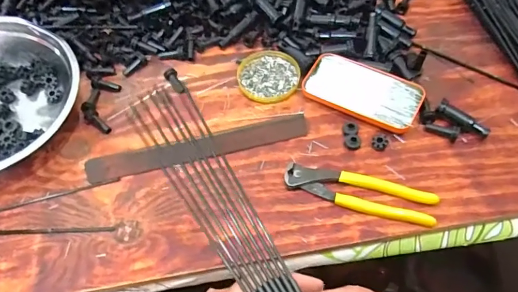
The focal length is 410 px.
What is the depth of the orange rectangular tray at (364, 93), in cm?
51.8
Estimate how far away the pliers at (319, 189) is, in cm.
45.4
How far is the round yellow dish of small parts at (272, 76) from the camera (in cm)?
55.5
